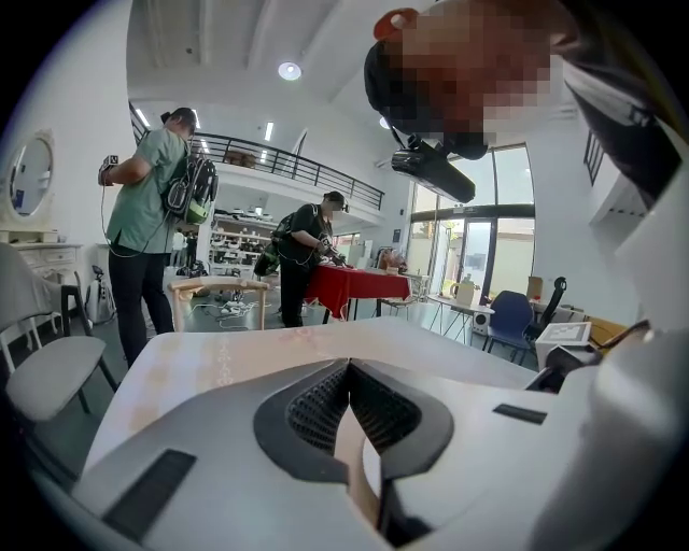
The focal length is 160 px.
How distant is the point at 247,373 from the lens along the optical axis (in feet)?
0.616

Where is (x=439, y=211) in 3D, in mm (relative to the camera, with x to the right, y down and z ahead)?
(2687, -1981, 4202)

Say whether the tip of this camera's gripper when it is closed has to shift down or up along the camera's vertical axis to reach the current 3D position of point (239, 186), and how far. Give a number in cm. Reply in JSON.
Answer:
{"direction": "up", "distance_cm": 233.9}

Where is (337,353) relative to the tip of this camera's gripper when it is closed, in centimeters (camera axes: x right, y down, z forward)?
(-2.7, 8.4, 17.5)

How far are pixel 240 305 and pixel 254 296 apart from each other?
58.2 cm

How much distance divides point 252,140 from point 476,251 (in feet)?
28.608

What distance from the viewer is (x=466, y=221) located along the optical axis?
358.8cm

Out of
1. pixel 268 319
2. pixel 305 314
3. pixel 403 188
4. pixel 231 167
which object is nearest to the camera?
pixel 268 319

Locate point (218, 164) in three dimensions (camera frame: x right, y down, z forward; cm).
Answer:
(-305.3, -271.6, 275.6)

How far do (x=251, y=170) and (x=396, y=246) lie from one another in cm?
471.0

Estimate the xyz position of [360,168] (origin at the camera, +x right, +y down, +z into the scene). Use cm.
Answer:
(44.9, -402.2, 524.2)

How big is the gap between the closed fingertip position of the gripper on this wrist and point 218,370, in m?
0.213

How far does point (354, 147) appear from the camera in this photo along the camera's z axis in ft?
16.096

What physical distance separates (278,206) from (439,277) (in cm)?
544.6

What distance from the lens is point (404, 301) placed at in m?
1.642

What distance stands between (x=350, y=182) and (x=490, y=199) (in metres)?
4.220

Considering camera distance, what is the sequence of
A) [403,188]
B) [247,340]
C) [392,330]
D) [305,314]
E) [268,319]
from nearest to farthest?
[247,340] → [392,330] → [268,319] → [305,314] → [403,188]

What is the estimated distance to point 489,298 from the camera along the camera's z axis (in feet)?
10.097

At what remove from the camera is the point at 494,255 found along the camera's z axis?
3027 mm

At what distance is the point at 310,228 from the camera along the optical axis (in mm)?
1405

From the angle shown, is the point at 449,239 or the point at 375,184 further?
the point at 375,184

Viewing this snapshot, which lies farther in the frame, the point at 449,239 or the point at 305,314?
the point at 449,239

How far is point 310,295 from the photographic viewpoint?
1.677 m

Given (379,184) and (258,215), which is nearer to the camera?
(258,215)

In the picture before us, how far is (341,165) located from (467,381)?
624.2 centimetres

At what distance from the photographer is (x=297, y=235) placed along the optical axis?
4.456 ft

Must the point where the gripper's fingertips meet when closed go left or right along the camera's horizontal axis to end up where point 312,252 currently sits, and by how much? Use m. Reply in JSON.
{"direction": "left", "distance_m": 0.330}
